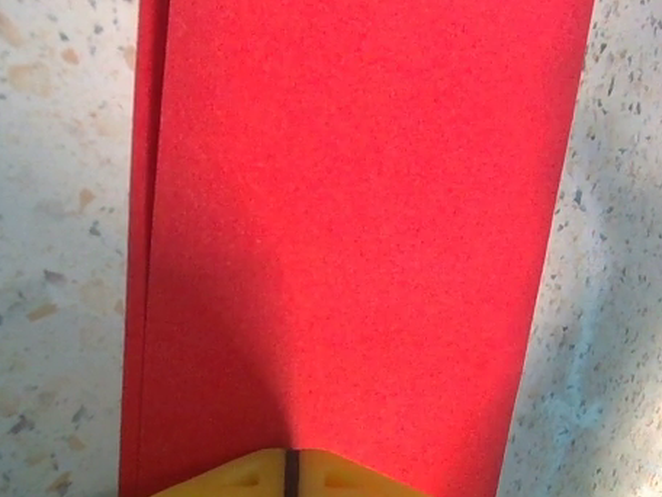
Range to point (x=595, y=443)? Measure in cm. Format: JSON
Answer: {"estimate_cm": 18.3}
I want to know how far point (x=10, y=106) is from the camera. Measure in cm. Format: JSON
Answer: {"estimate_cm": 5.8}
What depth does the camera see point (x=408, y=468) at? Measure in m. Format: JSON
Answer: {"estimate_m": 0.115}
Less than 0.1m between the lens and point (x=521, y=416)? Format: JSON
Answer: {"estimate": false}
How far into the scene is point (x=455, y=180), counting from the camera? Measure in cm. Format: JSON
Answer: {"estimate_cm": 10.8}
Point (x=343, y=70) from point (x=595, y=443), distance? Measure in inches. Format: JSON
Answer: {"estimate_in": 6.1}
